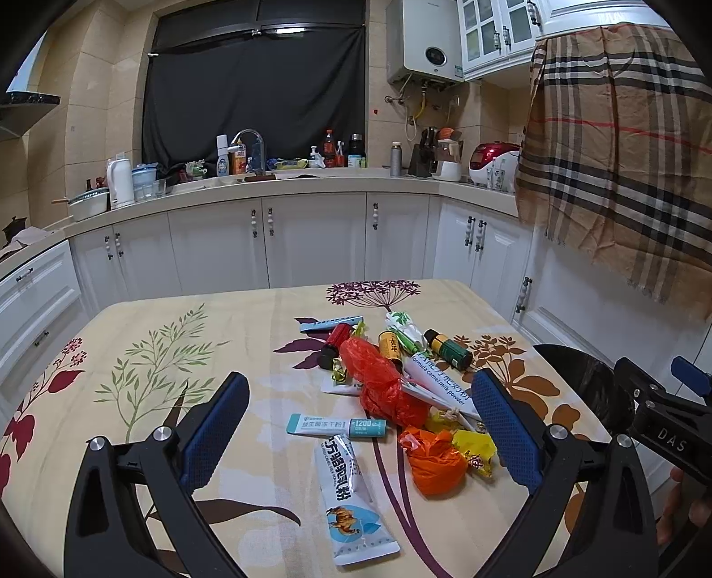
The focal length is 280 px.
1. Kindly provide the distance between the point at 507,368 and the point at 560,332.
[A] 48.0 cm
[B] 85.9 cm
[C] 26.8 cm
A
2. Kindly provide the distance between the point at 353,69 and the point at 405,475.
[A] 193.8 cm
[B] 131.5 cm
A
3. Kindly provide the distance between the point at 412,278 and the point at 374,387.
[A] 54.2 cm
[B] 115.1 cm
B
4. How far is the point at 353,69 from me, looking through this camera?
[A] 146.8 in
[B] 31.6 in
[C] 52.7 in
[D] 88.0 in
C
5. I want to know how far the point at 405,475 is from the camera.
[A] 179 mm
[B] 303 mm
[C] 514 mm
A
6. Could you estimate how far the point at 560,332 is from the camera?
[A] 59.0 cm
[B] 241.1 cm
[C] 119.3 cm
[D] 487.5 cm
A
